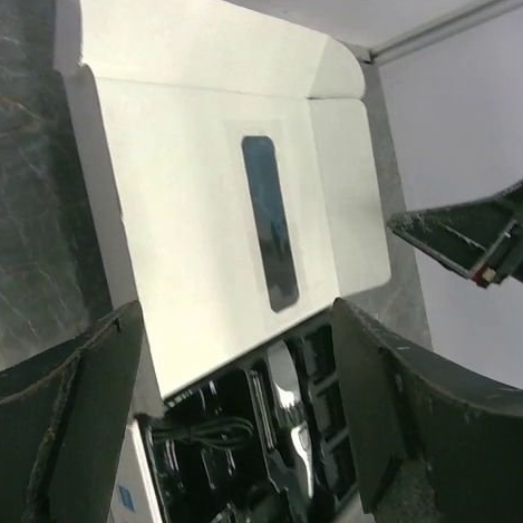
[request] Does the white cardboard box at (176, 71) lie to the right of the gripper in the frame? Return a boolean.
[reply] false
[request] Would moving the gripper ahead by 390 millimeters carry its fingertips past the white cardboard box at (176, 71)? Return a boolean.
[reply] true
